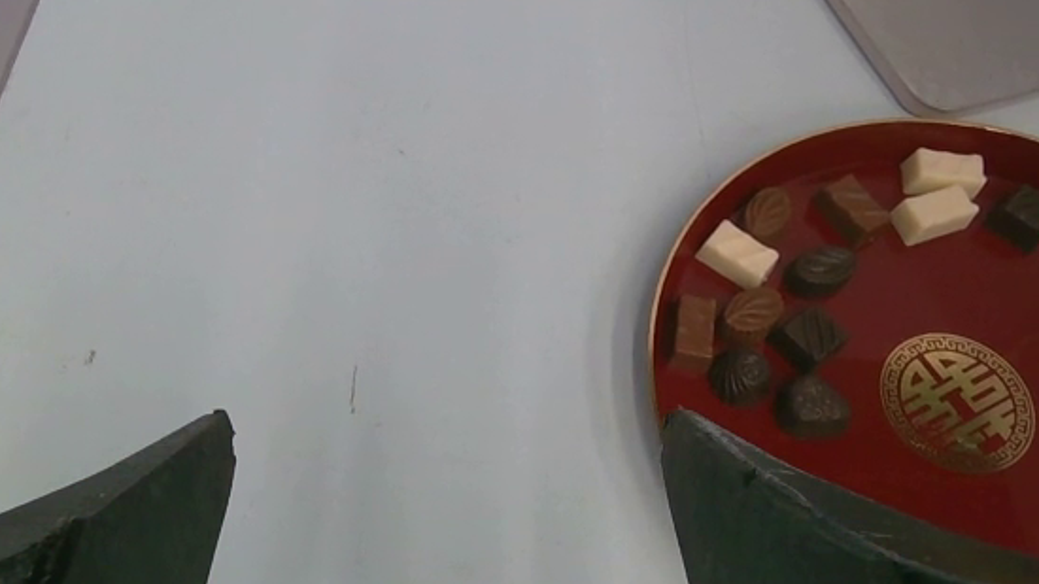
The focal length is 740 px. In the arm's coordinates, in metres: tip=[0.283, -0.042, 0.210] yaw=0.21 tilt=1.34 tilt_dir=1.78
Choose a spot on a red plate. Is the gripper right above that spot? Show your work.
Red plate: at (945, 318)
Spot straight below the gripper: (469, 581)
Offset right in the image: about 0.241 m
Offset up in the image: about 0.120 m
Image right, in the arm's axes = (cos(yaw), sin(yaw)) = (cos(0.21), sin(0.21)) = (0.978, 0.208)
Image up, in the arm's axes = (-sin(yaw), cos(yaw)) = (-0.208, 0.978)
Move = offset right * image right + offset up * image up = 0.241 * (0.978, 0.208) + 0.120 * (-0.208, 0.978) = (0.211, 0.167) m
New position = tip + move = (0.283, -0.042) + (0.211, 0.167) = (0.494, 0.125) m
Length of the move = sqrt(0.211^2 + 0.167^2) = 0.269 m
Lined up (within 0.02 m)? 0.269 >= 0.02, so no
